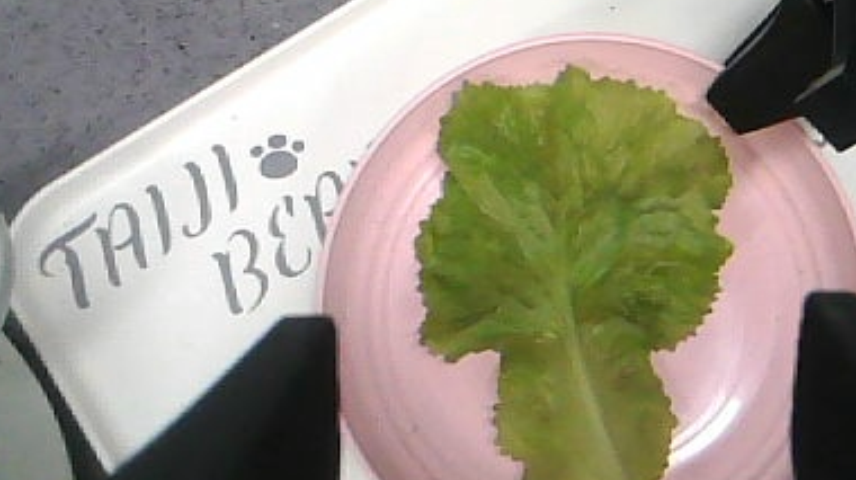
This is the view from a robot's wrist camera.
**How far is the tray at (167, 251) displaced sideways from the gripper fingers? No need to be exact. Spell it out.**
left fifteen centimetres

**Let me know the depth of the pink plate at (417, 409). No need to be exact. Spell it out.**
forty-one centimetres

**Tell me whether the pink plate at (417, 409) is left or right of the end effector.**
left

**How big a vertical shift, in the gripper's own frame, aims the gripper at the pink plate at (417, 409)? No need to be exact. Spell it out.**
down nineteen centimetres

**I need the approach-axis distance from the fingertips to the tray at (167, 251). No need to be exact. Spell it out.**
twenty-eight centimetres

